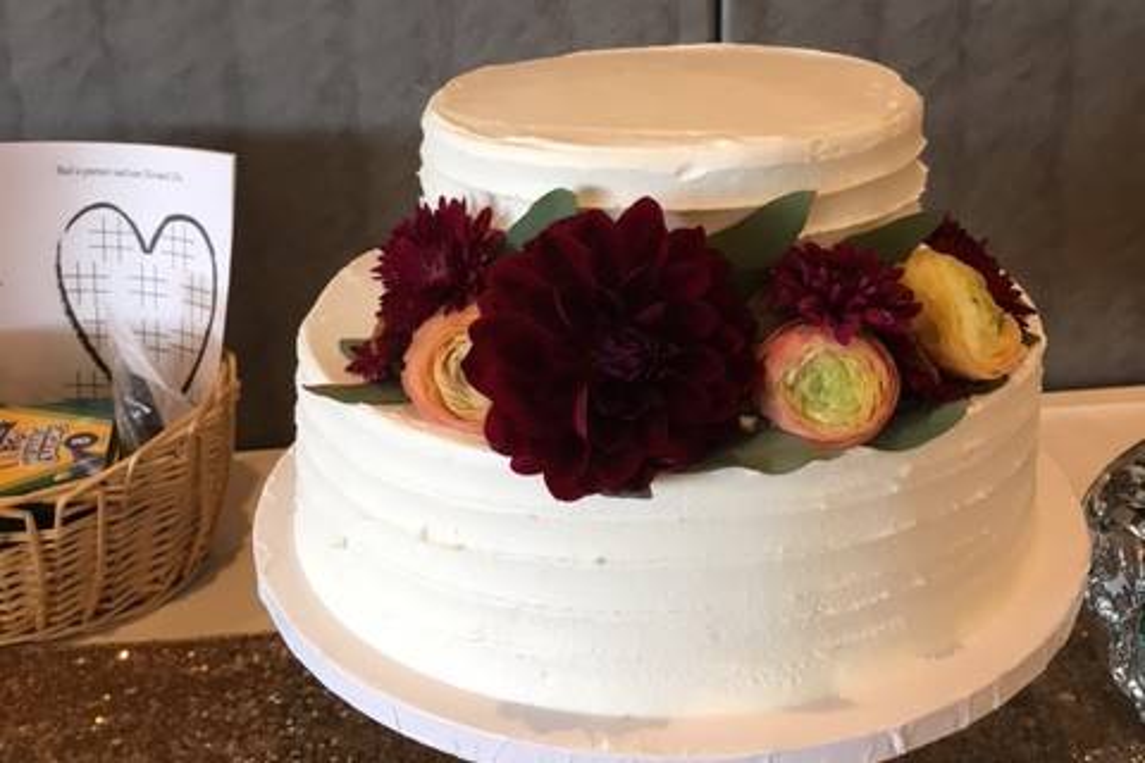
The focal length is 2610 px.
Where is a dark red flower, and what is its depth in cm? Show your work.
Position in the image: (609, 351)
Endpoints: (516, 470), (702, 230)
Size in the image = sqrt((702 - 516)**2 + (470 - 230)**2) = 304 px
True size ~ 9.6 cm
Distance = focal length * true size / size in the image = 2610 * 9.6 / 304 = 82.4 cm
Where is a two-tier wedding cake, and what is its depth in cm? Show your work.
Position in the image: (669, 389)
Endpoints: (296, 461), (1034, 325)
Size in the image = sqrt((1034 - 296)**2 + (461 - 325)**2) = 750 px
True size ~ 25.1 cm
Distance = focal length * true size / size in the image = 2610 * 25.1 / 750 = 87.3 cm
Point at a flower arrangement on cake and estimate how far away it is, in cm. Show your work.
Position in the image: (681, 339)
Endpoints: (344, 339), (1031, 339)
Size in the image = 1031 - 344 = 687 px
True size ~ 22.3 cm
Distance = focal length * true size / size in the image = 2610 * 22.3 / 687 = 84.7 cm
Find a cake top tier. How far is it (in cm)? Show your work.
Position in the image: (683, 132)
Endpoints: (425, 132), (921, 137)
Size in the image = sqrt((921 - 425)**2 + (137 - 132)**2) = 496 px
True size ~ 17.1 cm
Distance = focal length * true size / size in the image = 2610 * 17.1 / 496 = 90.0 cm
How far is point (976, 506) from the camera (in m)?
0.90
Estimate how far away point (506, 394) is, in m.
0.82
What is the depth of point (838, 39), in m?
1.20
